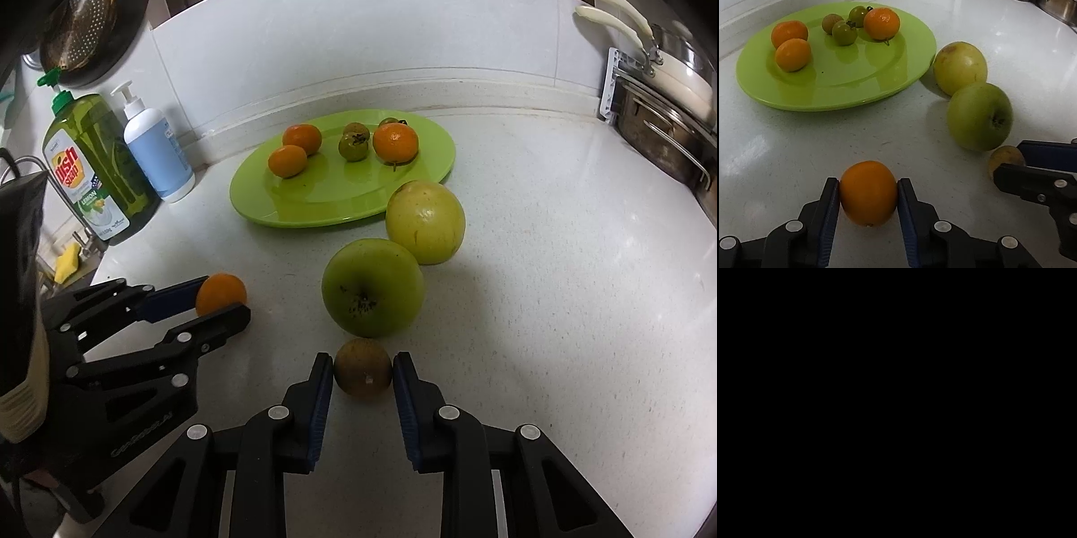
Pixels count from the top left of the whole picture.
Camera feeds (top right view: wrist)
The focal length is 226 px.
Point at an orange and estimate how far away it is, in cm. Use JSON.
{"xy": [869, 194], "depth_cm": 10.6}
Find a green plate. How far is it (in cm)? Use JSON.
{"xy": [834, 98], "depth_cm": 17.4}
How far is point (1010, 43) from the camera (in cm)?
26.8
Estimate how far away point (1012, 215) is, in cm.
12.4
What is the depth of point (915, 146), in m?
0.165
